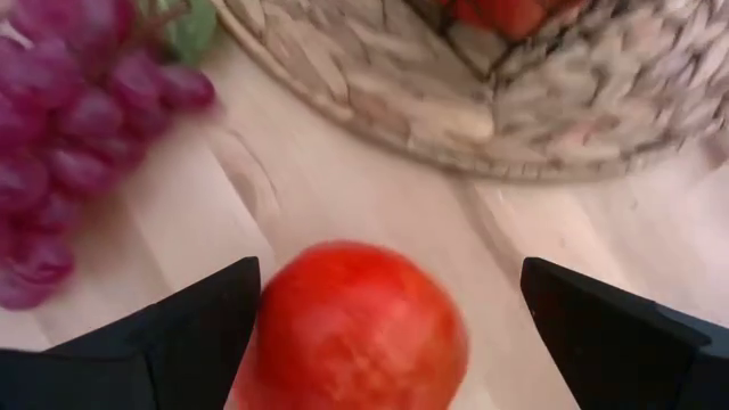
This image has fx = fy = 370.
hey which is further back, the surface at (213,259) or the red apple located at (355,330) -> the surface at (213,259)
Could you estimate how much farther the surface at (541,198) is from the camera than the surface at (433,329)? -> approx. 7.6 cm
What's the camera depth reading for the surface at (583,24)? -> approx. 18.1 cm
Which is farther from the spot the photo was taken from, the surface at (254,39) or the surface at (663,150)? -> the surface at (663,150)
What distance separates the surface at (351,214) from the camera? -> approx. 16.5 cm
In three-dimensional space, how far apart are the surface at (351,214) and the surface at (541,198)? -> approx. 9.4 cm
